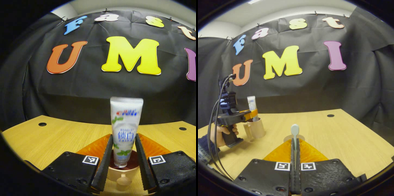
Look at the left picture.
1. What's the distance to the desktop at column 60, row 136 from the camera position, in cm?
It's 30.6 cm away.
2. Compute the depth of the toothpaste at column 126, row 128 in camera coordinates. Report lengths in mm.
Approximately 99 mm.
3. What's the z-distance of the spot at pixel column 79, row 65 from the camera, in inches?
Estimated at 18.9 in.
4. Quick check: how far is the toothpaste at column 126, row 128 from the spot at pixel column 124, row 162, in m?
0.099 m or so.
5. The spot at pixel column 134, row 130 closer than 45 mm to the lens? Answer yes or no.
No.
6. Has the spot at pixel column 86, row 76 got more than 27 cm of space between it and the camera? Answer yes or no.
Yes.
